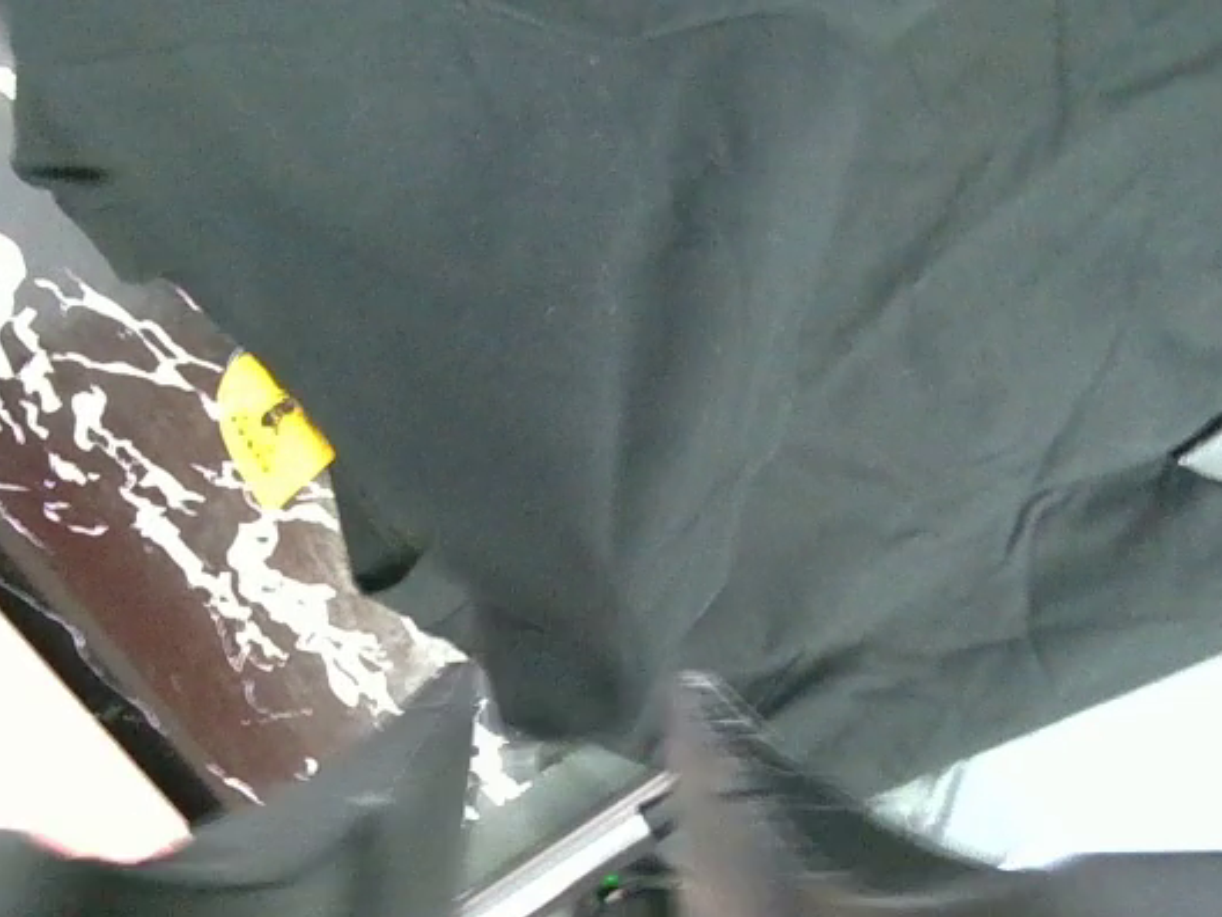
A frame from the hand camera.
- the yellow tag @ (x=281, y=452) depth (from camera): 30.6cm
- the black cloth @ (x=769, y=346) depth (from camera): 32.8cm
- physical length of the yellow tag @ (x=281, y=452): 4.5cm
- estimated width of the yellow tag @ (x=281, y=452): 2.8cm
